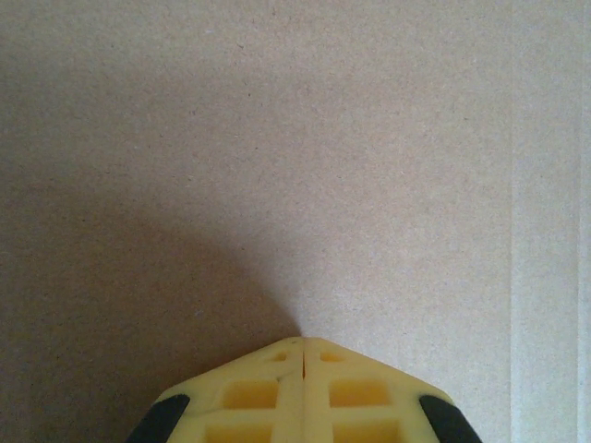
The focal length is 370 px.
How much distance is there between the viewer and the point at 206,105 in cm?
7.6

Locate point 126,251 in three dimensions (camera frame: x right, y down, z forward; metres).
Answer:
(-0.033, 0.005, 0.071)

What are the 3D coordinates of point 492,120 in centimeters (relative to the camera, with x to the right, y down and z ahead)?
(6.6, -3.4, 12.1)

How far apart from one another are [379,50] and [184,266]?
0.074 m

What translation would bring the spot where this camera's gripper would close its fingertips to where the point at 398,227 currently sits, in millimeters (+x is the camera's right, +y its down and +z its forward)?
(28, -33, 10)

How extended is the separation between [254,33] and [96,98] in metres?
0.036

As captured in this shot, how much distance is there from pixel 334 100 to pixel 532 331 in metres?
0.120

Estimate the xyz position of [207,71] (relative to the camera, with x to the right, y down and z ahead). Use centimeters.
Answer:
(-1.8, -3.2, 7.6)

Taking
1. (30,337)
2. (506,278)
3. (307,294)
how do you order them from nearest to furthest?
(30,337), (307,294), (506,278)

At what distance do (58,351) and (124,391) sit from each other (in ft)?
0.050

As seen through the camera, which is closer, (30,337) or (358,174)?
(30,337)

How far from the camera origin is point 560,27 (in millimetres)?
137

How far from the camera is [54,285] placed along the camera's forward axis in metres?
0.066

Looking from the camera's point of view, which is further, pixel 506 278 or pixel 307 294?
pixel 506 278

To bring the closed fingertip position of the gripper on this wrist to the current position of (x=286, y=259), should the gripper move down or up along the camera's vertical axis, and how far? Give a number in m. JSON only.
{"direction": "up", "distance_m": 0.026}

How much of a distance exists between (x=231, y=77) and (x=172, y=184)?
1.03 inches

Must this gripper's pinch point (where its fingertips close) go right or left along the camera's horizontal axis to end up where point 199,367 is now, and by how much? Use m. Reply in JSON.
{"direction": "left", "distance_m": 0.022}

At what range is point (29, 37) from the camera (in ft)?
0.201

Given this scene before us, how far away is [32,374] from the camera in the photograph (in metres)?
0.066

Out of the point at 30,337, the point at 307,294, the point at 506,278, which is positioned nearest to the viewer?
the point at 30,337

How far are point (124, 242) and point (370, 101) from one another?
6.9 cm

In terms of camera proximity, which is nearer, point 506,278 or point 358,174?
point 358,174

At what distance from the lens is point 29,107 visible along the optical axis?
0.203 feet

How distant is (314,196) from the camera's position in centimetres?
9.0

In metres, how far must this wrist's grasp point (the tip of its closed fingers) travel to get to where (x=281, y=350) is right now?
0.013

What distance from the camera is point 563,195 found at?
0.476ft

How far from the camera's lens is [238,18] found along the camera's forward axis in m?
0.078
